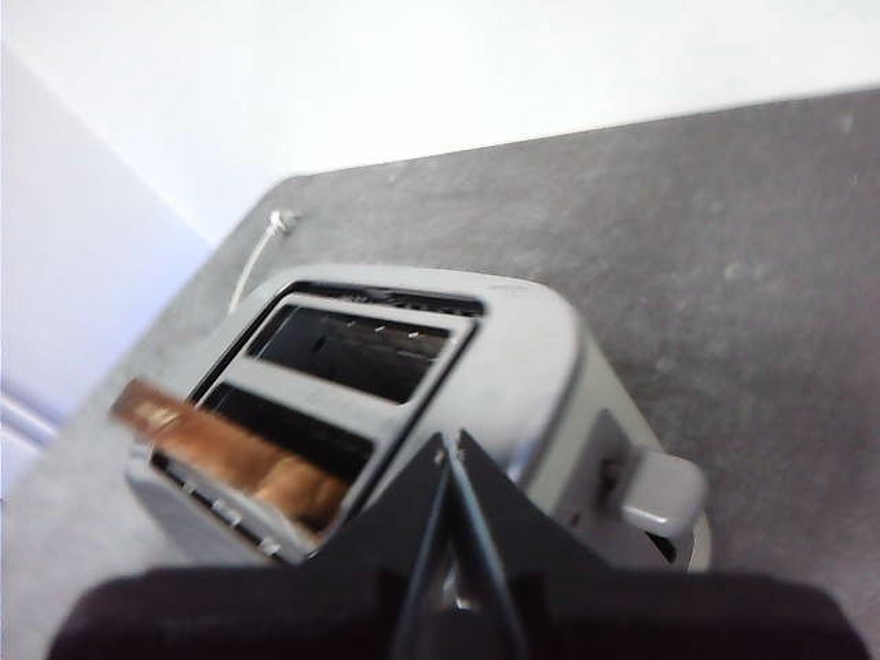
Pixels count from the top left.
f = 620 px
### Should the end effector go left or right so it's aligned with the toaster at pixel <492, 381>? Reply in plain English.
Relative to the end effector, the toaster at pixel <492, 381> falls on the right.

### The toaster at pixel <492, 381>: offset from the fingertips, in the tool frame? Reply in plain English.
In the end effector's own frame, reaching the toaster at pixel <492, 381> takes a move of 1.4 cm to the right, 2.4 cm down and 9.1 cm forward.

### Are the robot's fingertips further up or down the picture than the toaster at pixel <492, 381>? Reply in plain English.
The robot's fingertips are further down in the picture.

